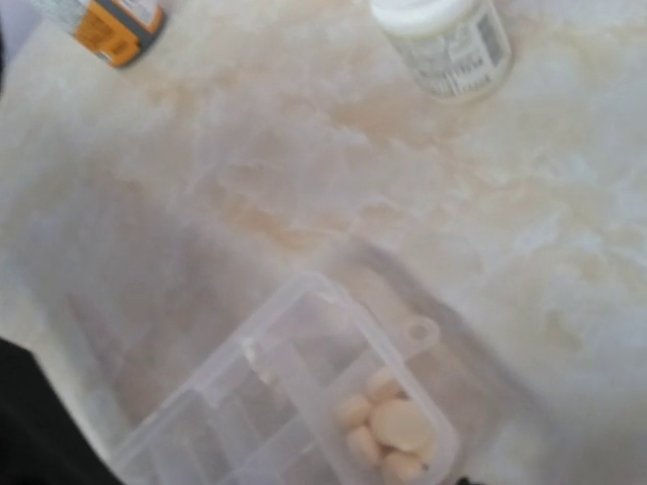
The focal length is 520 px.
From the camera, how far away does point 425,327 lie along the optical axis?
13.9cm

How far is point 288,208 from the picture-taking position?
186 mm

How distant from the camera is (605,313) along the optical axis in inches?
4.54

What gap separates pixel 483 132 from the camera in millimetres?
155

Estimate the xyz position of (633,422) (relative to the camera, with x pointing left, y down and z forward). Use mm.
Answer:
(-71, 41, 102)

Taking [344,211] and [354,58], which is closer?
[344,211]

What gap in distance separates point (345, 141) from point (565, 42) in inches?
3.27

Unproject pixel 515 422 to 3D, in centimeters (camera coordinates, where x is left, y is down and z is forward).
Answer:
(-4.8, 4.4, 11.6)

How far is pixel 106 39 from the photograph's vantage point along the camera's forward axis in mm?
294

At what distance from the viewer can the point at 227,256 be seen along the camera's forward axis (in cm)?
19.2

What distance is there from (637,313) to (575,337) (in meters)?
0.016

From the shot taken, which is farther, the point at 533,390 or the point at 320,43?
the point at 320,43

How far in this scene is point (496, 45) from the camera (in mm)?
147

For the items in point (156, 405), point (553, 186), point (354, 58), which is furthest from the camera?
point (354, 58)

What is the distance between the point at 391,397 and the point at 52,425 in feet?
0.294

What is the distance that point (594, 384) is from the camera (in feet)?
0.361

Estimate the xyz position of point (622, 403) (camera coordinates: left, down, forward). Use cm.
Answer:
(-7.0, 3.7, 10.5)

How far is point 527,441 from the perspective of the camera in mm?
113

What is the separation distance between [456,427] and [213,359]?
0.088 metres

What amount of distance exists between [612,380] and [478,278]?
4.4cm

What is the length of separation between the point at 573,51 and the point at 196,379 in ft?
0.549

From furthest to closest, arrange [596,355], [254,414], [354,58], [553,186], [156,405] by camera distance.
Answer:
[354,58]
[156,405]
[254,414]
[553,186]
[596,355]

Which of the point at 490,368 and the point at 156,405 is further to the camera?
the point at 156,405
